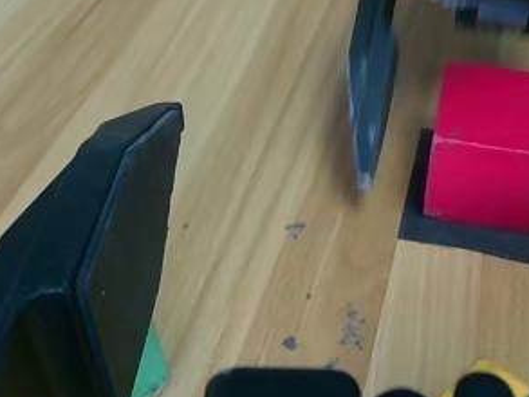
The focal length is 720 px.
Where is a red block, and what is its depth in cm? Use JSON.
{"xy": [493, 161], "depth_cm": 22.4}
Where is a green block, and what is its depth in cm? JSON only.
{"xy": [148, 394], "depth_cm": 19.7}
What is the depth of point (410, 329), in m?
0.214
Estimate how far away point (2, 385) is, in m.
0.068
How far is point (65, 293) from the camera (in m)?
0.075
